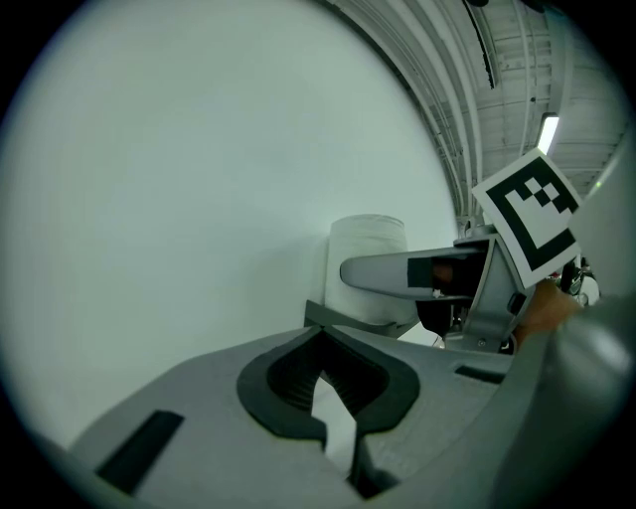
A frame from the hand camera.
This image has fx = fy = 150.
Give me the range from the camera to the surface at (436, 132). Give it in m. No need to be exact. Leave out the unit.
1.01
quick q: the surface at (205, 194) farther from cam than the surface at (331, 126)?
Nope.
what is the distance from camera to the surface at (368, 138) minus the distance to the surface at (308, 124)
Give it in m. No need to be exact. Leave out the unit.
0.11
